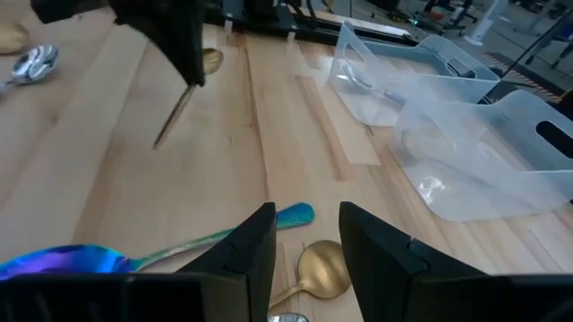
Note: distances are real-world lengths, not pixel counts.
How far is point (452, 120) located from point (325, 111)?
0.15 meters

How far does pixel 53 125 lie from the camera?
0.834 ft

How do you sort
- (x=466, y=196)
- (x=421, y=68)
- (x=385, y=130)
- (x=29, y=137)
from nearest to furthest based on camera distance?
1. (x=29, y=137)
2. (x=466, y=196)
3. (x=385, y=130)
4. (x=421, y=68)

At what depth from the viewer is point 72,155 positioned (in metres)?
0.24

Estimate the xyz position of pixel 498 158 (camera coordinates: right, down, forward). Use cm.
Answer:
(28.6, -0.5, 38.6)

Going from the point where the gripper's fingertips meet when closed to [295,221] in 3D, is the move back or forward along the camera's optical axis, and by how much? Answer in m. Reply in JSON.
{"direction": "forward", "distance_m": 0.132}

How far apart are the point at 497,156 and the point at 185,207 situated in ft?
1.31

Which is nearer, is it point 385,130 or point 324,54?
point 385,130

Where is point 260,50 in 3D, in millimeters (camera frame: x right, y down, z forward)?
(-39, -175, 454)

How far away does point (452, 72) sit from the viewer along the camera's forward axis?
1.488ft

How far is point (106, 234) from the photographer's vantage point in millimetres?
199

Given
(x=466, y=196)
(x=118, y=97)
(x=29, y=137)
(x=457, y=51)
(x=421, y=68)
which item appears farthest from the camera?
(x=421, y=68)

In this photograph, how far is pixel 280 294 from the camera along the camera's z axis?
19.9 centimetres

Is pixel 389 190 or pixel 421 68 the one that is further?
pixel 421 68

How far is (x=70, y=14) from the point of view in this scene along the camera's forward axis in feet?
0.71

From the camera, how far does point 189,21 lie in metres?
0.22

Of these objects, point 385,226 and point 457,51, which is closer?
point 385,226

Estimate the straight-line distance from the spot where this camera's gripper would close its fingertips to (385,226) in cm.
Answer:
3.2

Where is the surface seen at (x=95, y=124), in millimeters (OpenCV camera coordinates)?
(-175, -35, 266)

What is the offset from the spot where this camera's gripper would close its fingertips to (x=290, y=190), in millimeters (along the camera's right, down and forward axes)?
(-6, 7, 159)

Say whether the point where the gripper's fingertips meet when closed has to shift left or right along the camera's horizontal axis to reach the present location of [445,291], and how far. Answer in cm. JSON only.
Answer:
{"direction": "right", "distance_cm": 1.7}

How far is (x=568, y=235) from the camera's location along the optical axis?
0.32 m

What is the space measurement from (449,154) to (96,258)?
29.8cm

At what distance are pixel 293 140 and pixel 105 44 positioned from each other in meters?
0.27

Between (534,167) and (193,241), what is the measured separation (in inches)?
16.72

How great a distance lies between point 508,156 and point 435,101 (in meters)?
0.18

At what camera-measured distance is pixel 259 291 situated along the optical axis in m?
0.07
